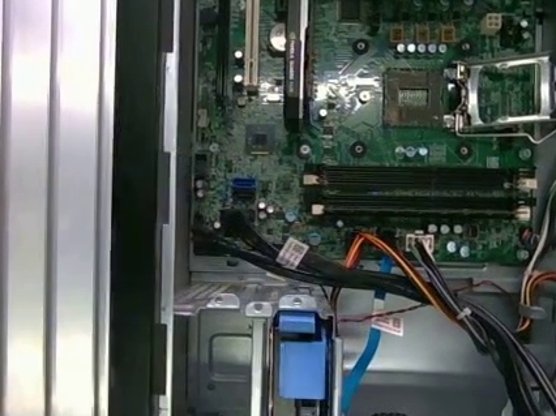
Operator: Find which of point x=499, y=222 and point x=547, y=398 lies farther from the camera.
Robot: Point x=499, y=222.
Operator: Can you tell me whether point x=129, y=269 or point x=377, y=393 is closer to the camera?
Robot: Point x=129, y=269.
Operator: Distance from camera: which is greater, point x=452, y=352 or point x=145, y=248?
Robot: Point x=452, y=352.
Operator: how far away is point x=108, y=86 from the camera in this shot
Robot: 40.8 centimeters.
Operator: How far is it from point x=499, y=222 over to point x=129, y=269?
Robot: 27.0 centimeters.
